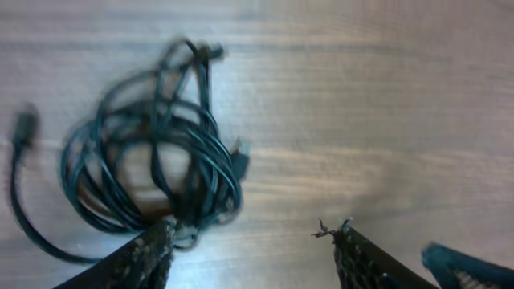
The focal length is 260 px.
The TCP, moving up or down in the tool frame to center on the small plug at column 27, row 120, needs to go 7 millimeters up.
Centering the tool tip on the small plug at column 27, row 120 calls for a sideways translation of 164 millimeters to the left.
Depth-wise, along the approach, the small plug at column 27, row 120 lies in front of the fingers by 102 millimeters.
